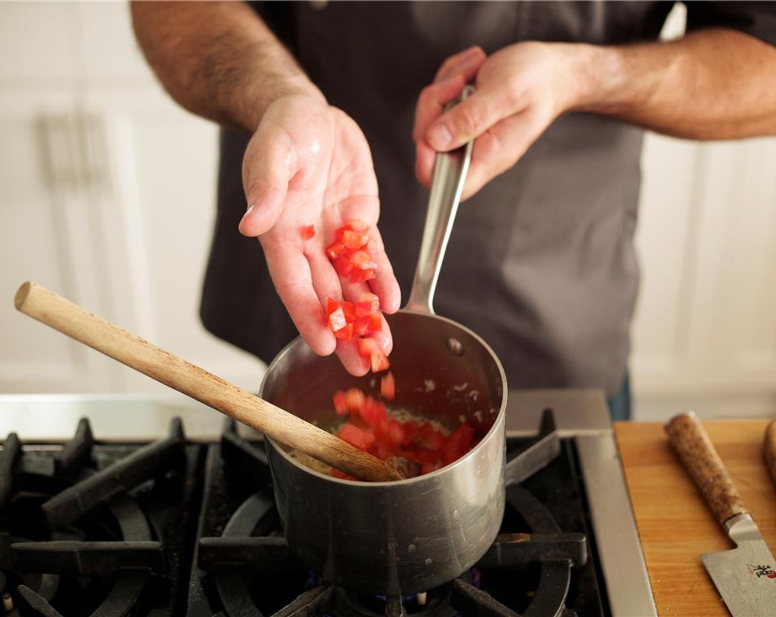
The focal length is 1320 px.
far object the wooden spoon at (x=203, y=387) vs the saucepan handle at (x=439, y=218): the saucepan handle
